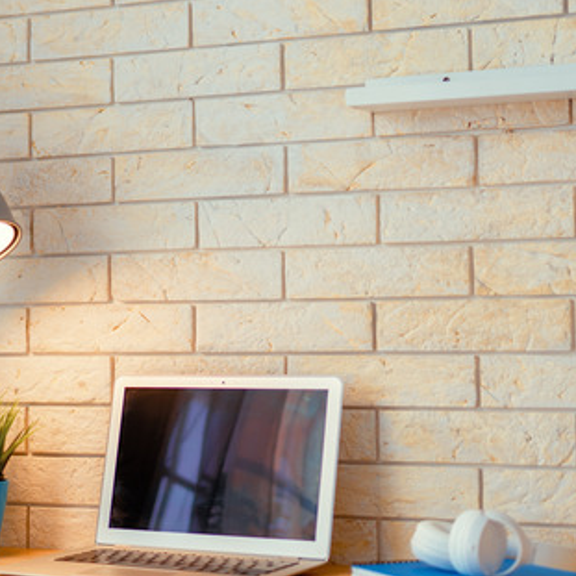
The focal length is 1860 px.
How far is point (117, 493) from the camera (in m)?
2.35
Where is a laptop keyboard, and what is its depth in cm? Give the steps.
Location: (182, 562)
Edge pixels: (62, 556), (291, 565)
Apparent size = √((291 - 62)² + (565 - 556)²) = 229 px
Physical size ≈ 27.2 cm
Distance from the camera = focal length × physical size / apparent size = 1860 × 27.2 / 229 = 220.9 cm
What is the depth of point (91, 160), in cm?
244.7
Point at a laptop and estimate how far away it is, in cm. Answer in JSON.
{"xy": [210, 488], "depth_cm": 229.0}
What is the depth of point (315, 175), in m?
2.33
